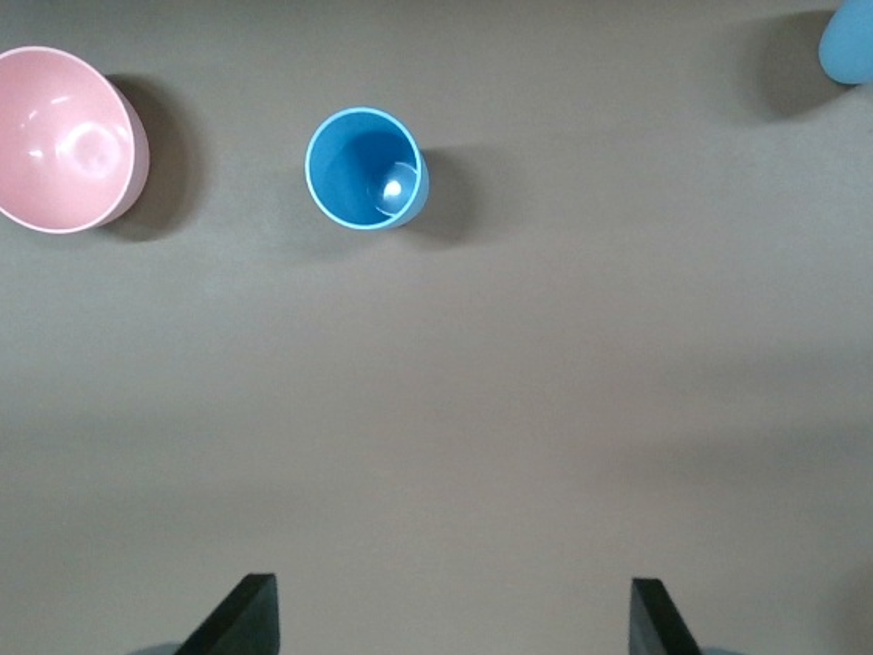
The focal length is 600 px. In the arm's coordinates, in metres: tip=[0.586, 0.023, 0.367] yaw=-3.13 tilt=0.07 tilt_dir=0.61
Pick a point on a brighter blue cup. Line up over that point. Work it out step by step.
Brighter blue cup: pixel (366, 166)
Going straight down, the gripper lands at: (505, 377)
Offset right in the picture: about -0.109 m
Offset up in the picture: about 0.175 m
Picture right, in the arm's axes = (cos(yaw), sin(yaw)) = (cos(-3.13), sin(-3.13)) = (-1.000, -0.012)
Picture up, in the arm's axes = (-sin(yaw), cos(yaw)) = (0.012, -1.000)
Move = offset right * picture right + offset up * picture up = -0.109 * (-1.000, -0.012) + 0.175 * (0.012, -1.000) = (0.111, -0.174) m
Target = tip + move = (0.586, 0.023) + (0.111, -0.174) = (0.697, -0.151) m
Distance to move = sqrt(0.111^2 + (-0.174)^2) = 0.206 m
Lined up to begin with (within 0.02 m)? 0.206 >= 0.02, so no
